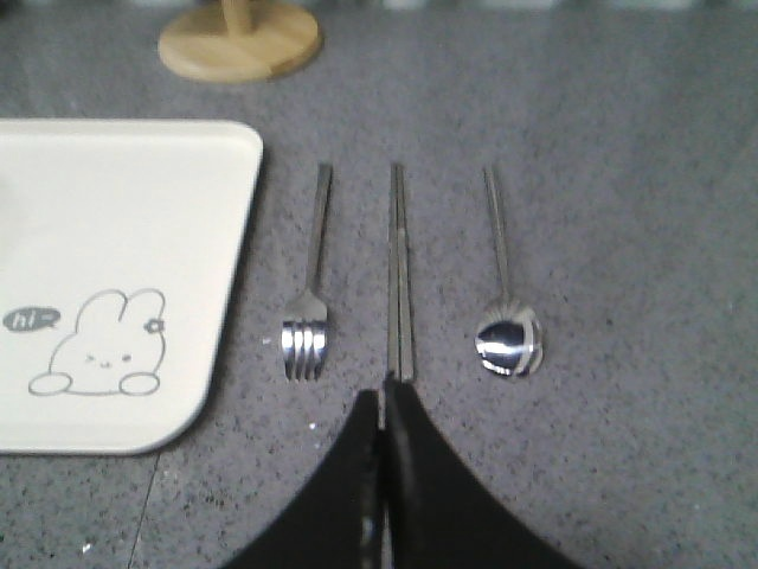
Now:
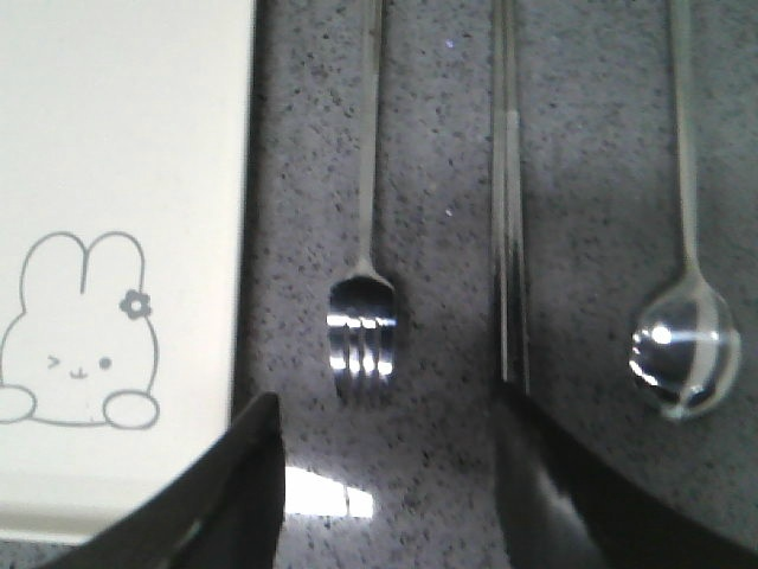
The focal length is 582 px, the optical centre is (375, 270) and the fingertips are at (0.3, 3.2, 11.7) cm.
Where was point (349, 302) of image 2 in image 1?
[297, 312]
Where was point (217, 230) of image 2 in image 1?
[215, 287]
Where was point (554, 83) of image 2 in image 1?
[427, 220]
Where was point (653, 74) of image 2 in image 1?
[482, 216]
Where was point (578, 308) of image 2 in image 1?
[444, 322]
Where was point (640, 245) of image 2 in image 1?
[480, 291]
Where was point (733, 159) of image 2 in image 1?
[532, 252]
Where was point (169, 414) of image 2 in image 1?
[166, 385]
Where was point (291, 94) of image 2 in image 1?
[271, 226]
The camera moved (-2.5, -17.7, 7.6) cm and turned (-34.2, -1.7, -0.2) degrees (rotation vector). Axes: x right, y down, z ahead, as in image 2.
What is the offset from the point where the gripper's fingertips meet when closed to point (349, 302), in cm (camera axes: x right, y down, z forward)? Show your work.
Match in image 1: (297, 312)
Lens distortion: small
Corrected for the turn = (297, 312) rotated by (34.2, 1.7, 0.2) degrees = (305, -67)
Shift in y = -67 - 302 = -369 px
Pixels from centre = -67 - 270 = -337 px
Depth = (focal length * move down - pixels from centre * move ahead) / shift = (582 * (-17.7) - (-337) * 7.6) / (-369) = (-10301.4 - (-2561.2)) / (-369) = -7740.2 / (-369) = 21.0 cm
Right of the camera = (x - centre x) * depth / focal length = (349 - 375) * 21.0 / 582 = -0.9 cm
Down from the camera = (y - centre y) * depth / focal length = (302 - 270) * 21.0 / 582 = 1.2 cm
From the fingertips = (right, down, depth) - fingertips = (-0.9, 1.2, 21.0) - (0.3, 3.2, 11.7) = (-1.2, -2.0, 9.3) cm
Would closing now pinch that exact spot? no
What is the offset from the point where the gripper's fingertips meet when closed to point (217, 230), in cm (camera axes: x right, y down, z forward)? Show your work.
Match in image 1: (215, 287)
Lens distortion: small
Corrected for the turn = (215, 287) rotated by (34.2, 1.7, 0.2) degrees = (207, -100)
Shift in y = -100 - 230 = -330 px
Pixels from centre = -100 - 270 = -370 px
Depth = (focal length * move down - pixels from centre * move ahead) / shift = (582 * (-17.7) - (-370) * 7.6) / (-330) = (-10301.4 - (-2812)) / (-330) = -7489.4 / (-330) = 22.7 cm
Right of the camera = (x - centre x) * depth / focal length = (217 - 375) * 22.7 / 582 = -6.2 cm
Down from the camera = (y - centre y) * depth / focal length = (230 - 270) * 22.7 / 582 = -1.6 cm
From the fingertips = (right, down, depth) - fingertips = (-6.2, -1.6, 22.7) - (0.3, 3.2, 11.7) = (-6.5, -4.8, 11.0) cm
Would closing now pinch that exact spot? no
